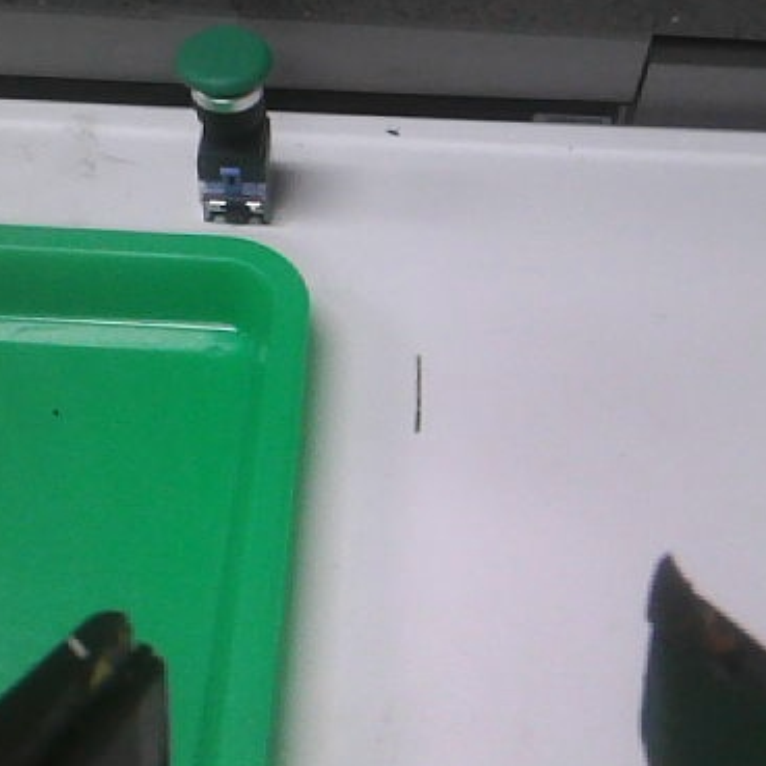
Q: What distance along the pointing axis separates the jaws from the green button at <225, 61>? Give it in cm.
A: About 32.2cm
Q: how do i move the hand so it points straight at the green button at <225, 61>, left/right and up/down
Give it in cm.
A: 6.5cm left / 5.4cm up
